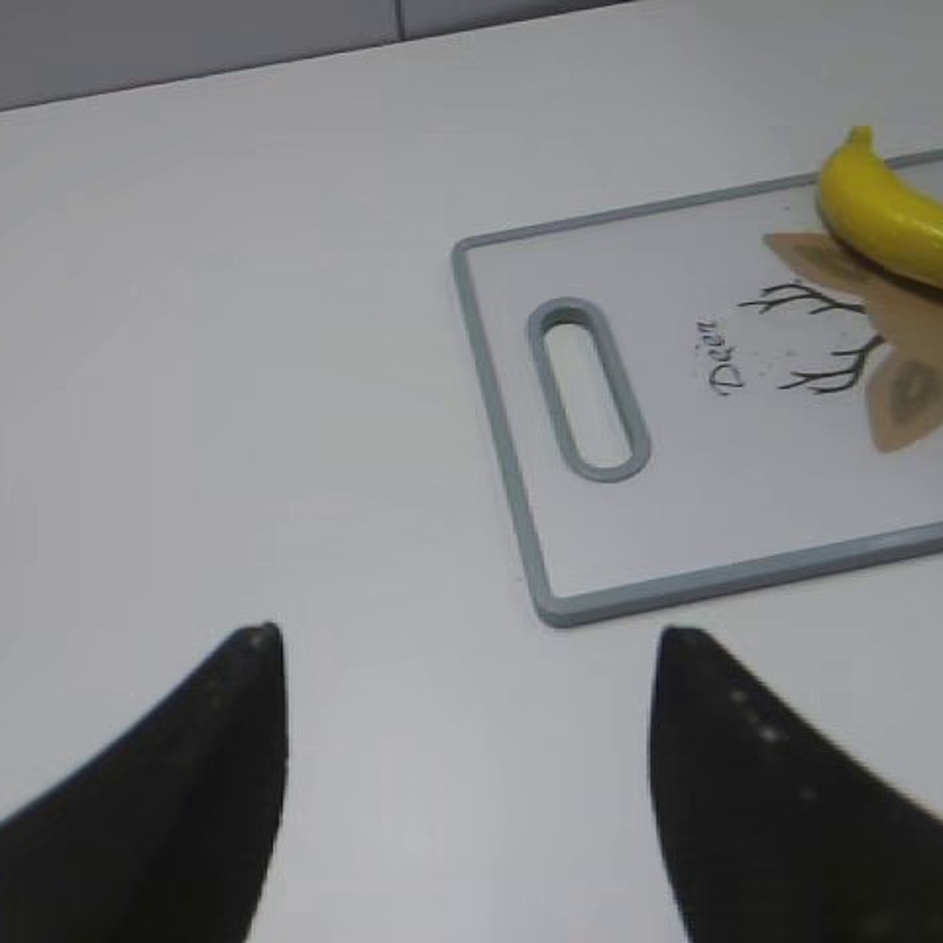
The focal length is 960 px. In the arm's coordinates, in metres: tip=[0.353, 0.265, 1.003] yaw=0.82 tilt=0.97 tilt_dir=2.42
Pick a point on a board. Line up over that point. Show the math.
Board: pixel (757, 570)
Going straight down, the gripper lands: below the image
Offset right in the image ≈ 0.110 m
Offset up in the image ≈ 0.137 m
Image right, in the arm's axes = (cos(yaw), sin(yaw)) = (cos(0.82), sin(0.82)) = (0.682, 0.731)
Image up, in the arm's axes = (-sin(yaw), cos(yaw)) = (-0.731, 0.682)
Move = offset right × image right + offset up × image up = 0.110 × (0.682, 0.731) + 0.137 × (-0.731, 0.682) = (-0.025, 0.174) m
Goal = tip + move = (0.353, 0.265) + (-0.025, 0.174) = (0.328, 0.439) m
Distance to move = √((-0.025)² + 0.174²) = 0.176 m
Lined up before moving (within 0.02 m)? 0.176 ≥ 0.02, so no
